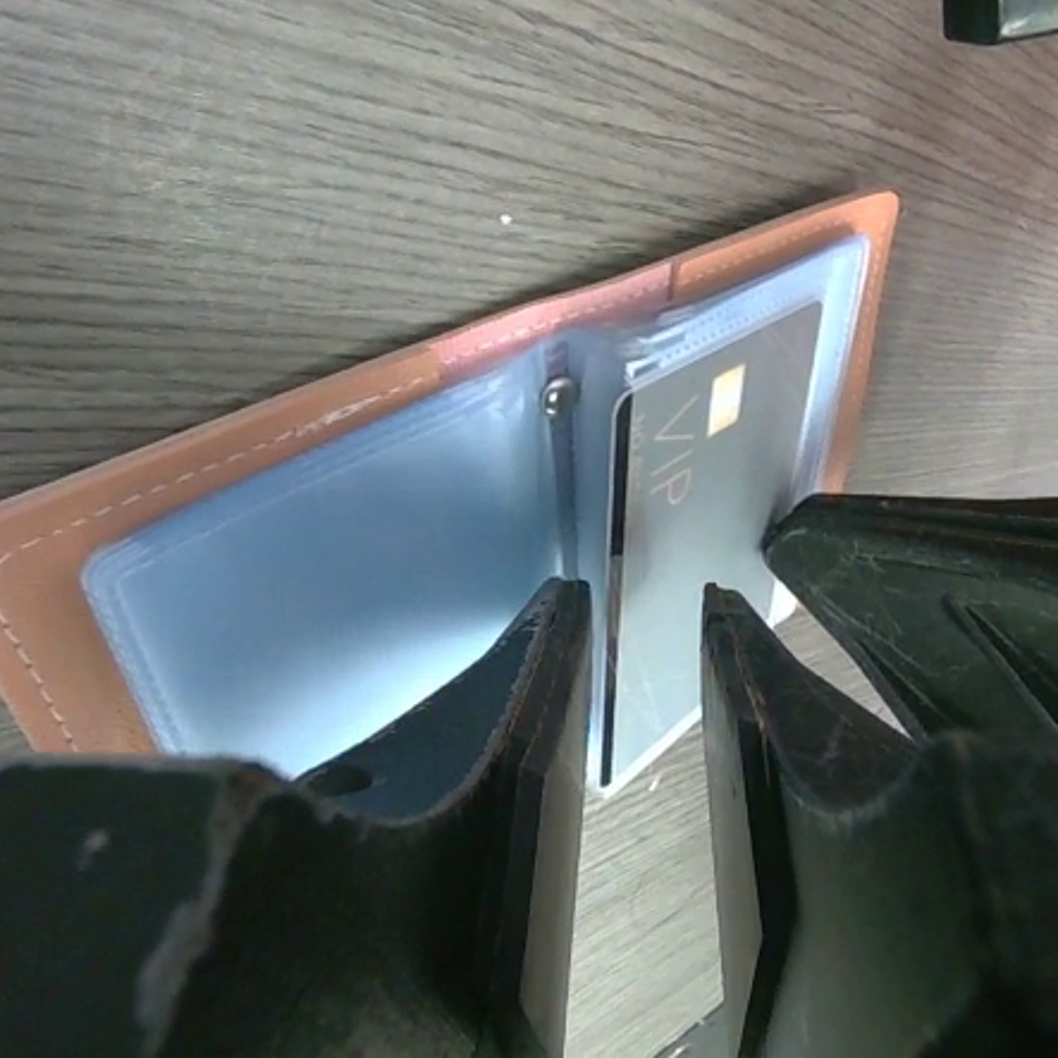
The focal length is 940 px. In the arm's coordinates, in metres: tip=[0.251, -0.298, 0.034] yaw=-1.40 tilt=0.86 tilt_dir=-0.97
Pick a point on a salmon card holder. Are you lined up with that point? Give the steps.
Salmon card holder: at (256, 586)
Going straight down, the gripper lands at: (617, 589)
Offset right in the picture ≈ -0.051 m
Offset up in the picture ≈ 0.024 m
Picture right, in the arm's axes = (cos(yaw), sin(yaw)) = (cos(-1.40), sin(-1.40)) = (0.170, -0.985)
Picture up, in the arm's axes = (-sin(yaw), cos(yaw)) = (0.985, 0.170)
Move = offset right * picture right + offset up * picture up = -0.051 * (0.170, -0.985) + 0.024 * (0.985, 0.170) = (0.015, 0.054) m
New position = tip + move = (0.251, -0.298) + (0.015, 0.054) = (0.266, -0.244) m
Length of the move = sqrt(0.015^2 + 0.054^2) = 0.056 m
Lined up (within 0.02 m)? 0.056 >= 0.02, so no
